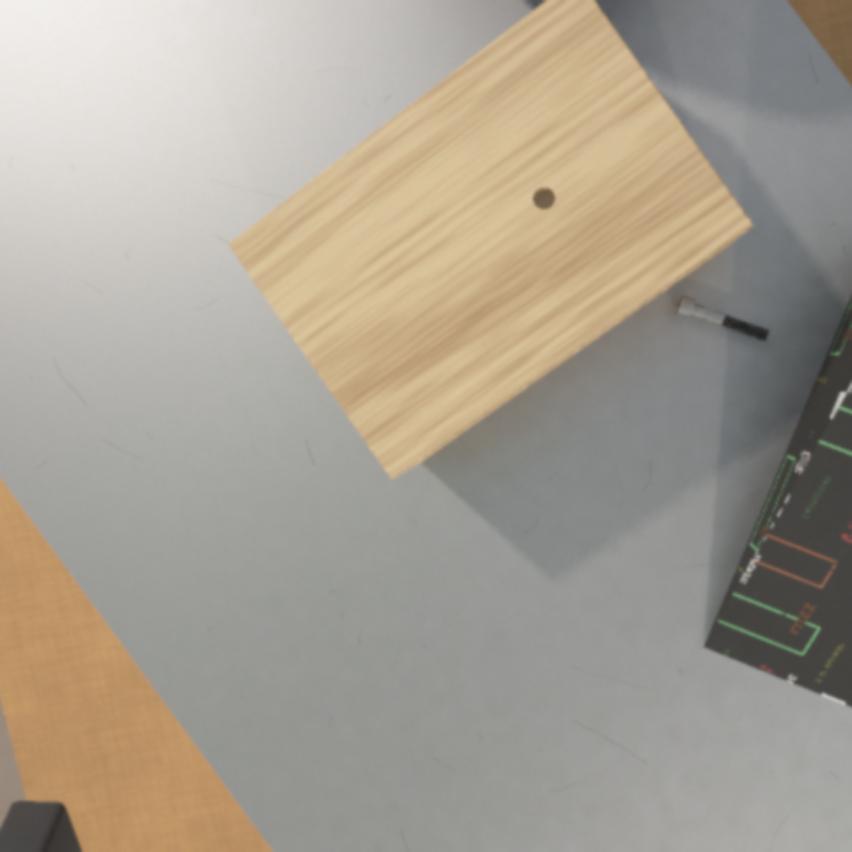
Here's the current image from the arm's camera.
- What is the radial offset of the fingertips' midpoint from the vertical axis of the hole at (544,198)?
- 10 cm.
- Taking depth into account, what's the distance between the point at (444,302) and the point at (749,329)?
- 9 cm.
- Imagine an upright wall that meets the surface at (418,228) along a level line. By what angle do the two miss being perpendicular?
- 0°.
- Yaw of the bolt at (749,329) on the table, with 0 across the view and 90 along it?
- 20°.
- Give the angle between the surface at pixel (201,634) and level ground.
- 0°.
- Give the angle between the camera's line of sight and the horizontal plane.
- 80°.
